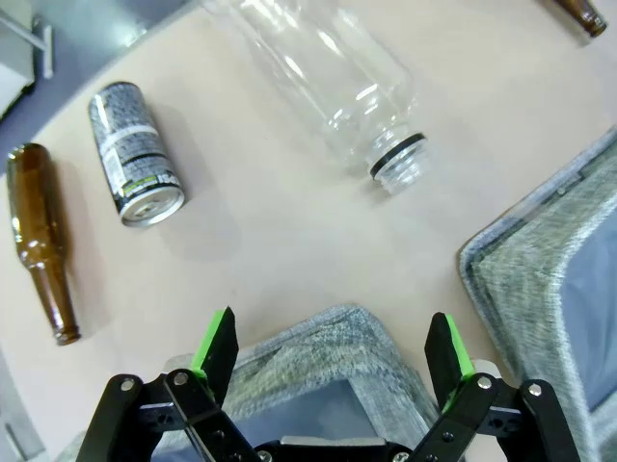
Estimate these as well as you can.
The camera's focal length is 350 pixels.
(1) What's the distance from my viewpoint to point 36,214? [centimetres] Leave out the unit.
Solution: 24.7
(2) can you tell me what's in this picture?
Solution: a black gripper is over a pale table with brown glass bottles, a clear plastic bottle, a can and two grey fabric bins.
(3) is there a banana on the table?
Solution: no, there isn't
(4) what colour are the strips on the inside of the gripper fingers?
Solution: bright green
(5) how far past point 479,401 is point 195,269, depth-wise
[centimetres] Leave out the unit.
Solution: 17.8
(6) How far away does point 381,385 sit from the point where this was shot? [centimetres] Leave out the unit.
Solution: 13.6
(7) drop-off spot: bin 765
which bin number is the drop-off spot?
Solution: the drop-off spot is bin 765.
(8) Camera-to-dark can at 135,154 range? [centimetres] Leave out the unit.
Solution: 22.1
